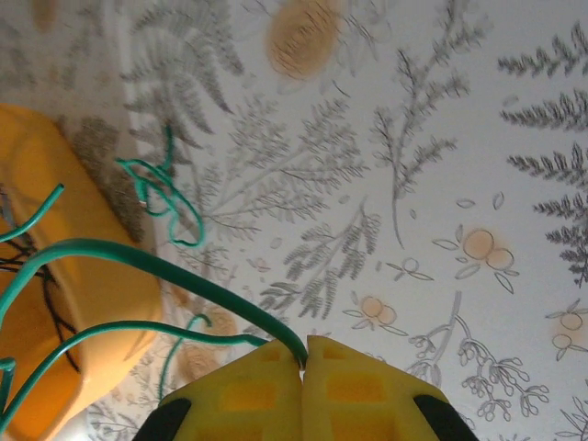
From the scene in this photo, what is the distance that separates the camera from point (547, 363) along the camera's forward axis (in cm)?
14.3

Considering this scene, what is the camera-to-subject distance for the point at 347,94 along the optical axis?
0.169 meters

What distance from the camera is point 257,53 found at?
0.190 metres

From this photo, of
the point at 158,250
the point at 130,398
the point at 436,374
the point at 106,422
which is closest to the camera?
the point at 436,374

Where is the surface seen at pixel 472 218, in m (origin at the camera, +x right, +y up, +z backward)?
(0.074, 0.001, -0.150)

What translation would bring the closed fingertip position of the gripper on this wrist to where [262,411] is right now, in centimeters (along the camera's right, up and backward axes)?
(-0.7, 0.4, 3.3)

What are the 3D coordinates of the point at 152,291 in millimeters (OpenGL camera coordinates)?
(-98, -49, -243)

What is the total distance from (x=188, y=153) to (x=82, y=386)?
145mm

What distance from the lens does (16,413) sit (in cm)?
25.9

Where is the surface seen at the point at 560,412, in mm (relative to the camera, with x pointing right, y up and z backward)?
(106, -77, -142)

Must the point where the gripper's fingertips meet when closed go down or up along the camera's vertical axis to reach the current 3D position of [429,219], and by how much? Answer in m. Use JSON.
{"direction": "up", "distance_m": 0.036}

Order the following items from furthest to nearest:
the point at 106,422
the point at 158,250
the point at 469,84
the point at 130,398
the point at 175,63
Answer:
the point at 106,422 → the point at 130,398 → the point at 158,250 → the point at 175,63 → the point at 469,84

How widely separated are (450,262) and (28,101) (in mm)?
356

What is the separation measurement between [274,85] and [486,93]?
10.1 centimetres

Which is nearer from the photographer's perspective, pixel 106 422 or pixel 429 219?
pixel 429 219

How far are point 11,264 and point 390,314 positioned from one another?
1.061 ft

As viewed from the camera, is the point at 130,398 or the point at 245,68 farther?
the point at 130,398

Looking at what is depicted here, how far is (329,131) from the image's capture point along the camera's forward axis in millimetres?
176

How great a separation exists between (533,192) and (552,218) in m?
0.012

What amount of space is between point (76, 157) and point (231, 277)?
16.5 centimetres

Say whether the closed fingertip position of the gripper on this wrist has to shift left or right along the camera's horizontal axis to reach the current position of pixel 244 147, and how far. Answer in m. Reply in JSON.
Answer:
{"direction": "left", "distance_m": 0.030}

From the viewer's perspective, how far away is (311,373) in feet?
0.233

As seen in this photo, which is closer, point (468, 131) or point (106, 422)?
point (468, 131)

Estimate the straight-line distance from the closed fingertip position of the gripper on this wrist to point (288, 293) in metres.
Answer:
0.107

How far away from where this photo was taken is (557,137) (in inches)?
5.20

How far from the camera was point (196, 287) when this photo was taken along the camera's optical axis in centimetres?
6.8

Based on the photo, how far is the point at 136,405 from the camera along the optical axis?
283mm
